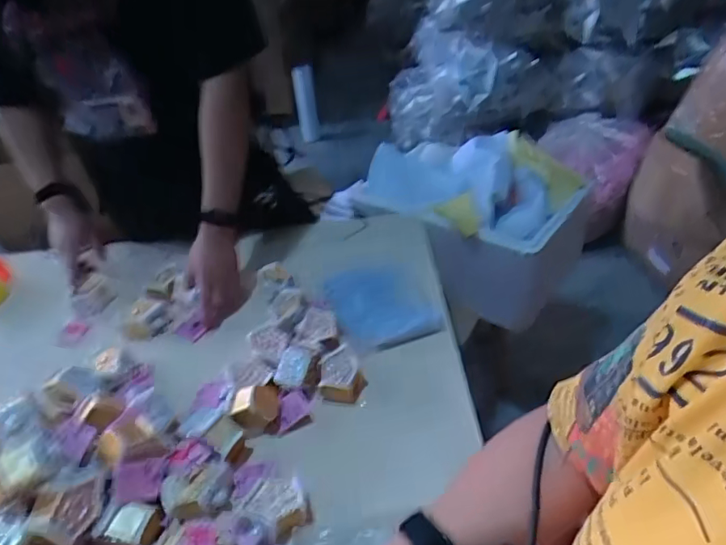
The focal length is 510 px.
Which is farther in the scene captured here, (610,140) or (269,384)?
(610,140)

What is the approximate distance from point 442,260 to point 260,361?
1.437 ft

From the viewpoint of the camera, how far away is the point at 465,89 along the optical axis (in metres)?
2.650

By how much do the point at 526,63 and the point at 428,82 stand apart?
0.505 metres

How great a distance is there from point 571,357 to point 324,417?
1.314 meters

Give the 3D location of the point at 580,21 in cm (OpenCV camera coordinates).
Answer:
(104.7, -121.0, 247.5)

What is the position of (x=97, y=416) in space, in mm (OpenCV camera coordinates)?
(-377, 204, 729)

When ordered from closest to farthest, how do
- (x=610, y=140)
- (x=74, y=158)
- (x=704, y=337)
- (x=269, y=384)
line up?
(x=704, y=337) < (x=269, y=384) < (x=74, y=158) < (x=610, y=140)

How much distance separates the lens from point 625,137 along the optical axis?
6.911 feet

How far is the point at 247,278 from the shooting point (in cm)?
106.3

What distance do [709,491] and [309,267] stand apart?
94.6cm

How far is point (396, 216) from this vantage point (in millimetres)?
1204

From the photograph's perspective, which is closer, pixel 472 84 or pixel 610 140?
pixel 610 140

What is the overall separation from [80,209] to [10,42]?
0.314 metres

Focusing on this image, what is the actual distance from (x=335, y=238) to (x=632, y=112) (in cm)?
203.6

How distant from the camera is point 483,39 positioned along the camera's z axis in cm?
244.5

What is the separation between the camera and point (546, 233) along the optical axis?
116.4 centimetres

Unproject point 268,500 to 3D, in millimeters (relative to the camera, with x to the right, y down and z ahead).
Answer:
(-115, 278, 625)

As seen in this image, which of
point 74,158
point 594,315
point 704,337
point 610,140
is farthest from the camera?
point 610,140

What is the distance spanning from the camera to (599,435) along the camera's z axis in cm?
35.1

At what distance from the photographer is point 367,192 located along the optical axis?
4.443ft

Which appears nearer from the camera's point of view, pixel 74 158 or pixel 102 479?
pixel 102 479

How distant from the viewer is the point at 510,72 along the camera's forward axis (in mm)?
2578
